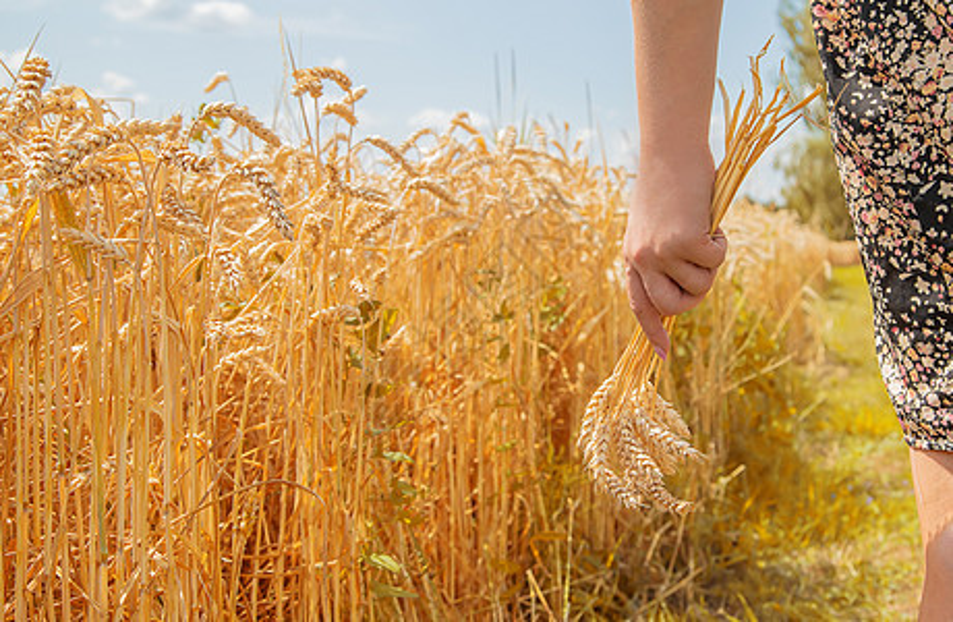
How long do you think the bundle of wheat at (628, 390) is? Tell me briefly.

36.0 centimeters end to end.

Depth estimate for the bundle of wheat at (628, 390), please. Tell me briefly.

Estimated at 108.7 centimeters.

